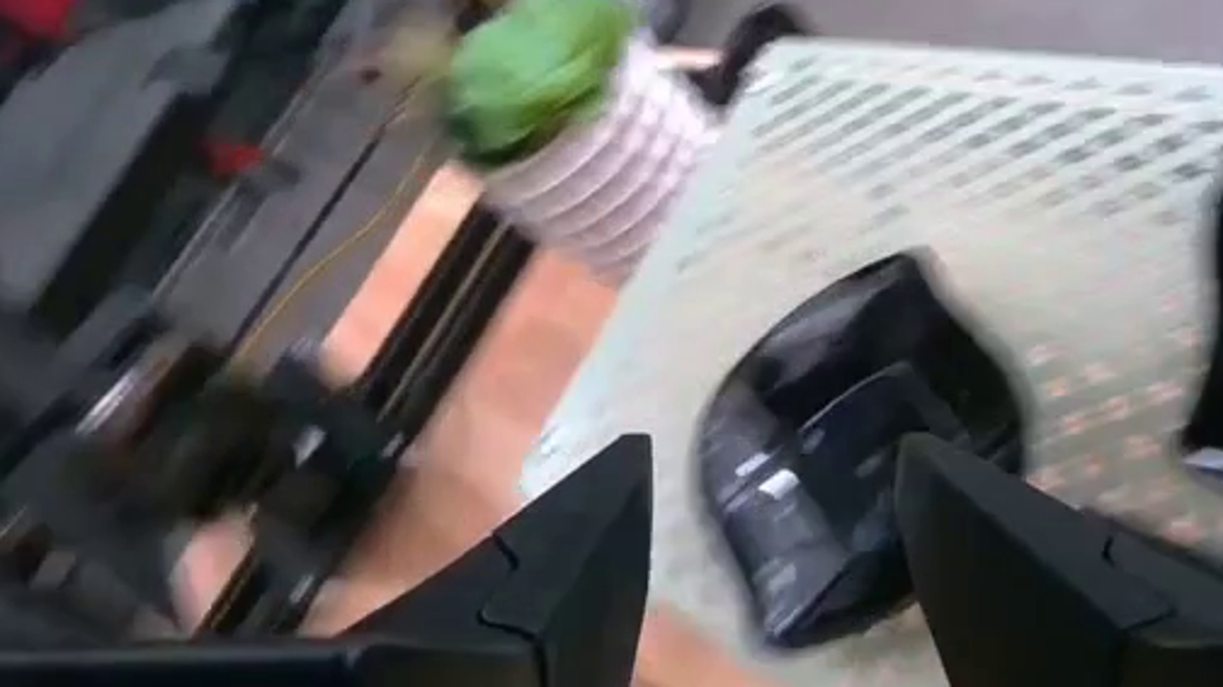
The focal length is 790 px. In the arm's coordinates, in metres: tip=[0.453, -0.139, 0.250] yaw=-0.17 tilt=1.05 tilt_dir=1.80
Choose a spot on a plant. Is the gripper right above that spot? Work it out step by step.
Plant: pixel (556, 105)
Going straight down, the gripper lands at: (1021, 616)
Gap right in the image: about -0.168 m
Gap up in the image: about 0.262 m
Image right, in the arm's axes = (cos(yaw), sin(yaw)) = (cos(-0.17), sin(-0.17)) = (0.986, -0.169)
Image up, in the arm's axes = (-sin(yaw), cos(yaw)) = (0.169, 0.986)
Move = gap right * image right + gap up * image up = -0.168 * (0.986, -0.169) + 0.262 * (0.169, 0.986) = (-0.121, 0.287) m
Target = tip + move = (0.453, -0.139) + (-0.121, 0.287) = (0.332, 0.148) m
Length of the move = sqrt((-0.121)^2 + 0.287^2) = 0.311 m
Lined up (within 0.02 m)? 0.311 >= 0.02, so no
